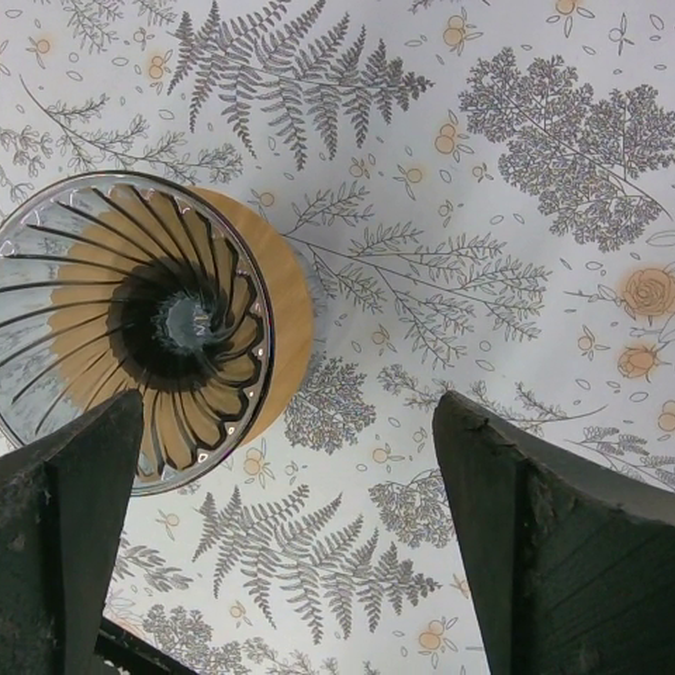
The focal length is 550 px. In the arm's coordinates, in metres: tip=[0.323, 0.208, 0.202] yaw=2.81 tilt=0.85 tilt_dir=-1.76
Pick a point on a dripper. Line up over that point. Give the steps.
Dripper: pixel (128, 331)
Where the gripper would land: (336, 354)
Offset right in the picture ≈ -0.083 m
Offset up in the picture ≈ 0.017 m
Picture right, in the arm's axes = (cos(yaw), sin(yaw)) = (cos(2.81), sin(2.81)) = (-0.946, 0.326)
Picture up, in the arm's axes = (-sin(yaw), cos(yaw)) = (-0.326, -0.946)
Move = offset right × picture right + offset up × picture up = -0.083 × (-0.946, 0.326) + 0.017 × (-0.326, -0.946) = (0.073, -0.043) m
Goal = tip + move = (0.323, 0.208) + (0.073, -0.043) = (0.396, 0.165) m
Distance to move = √(0.073² + (-0.043)²) = 0.085 m
Lined up before the move (within 0.02 m)? 0.085 ≥ 0.02, so no
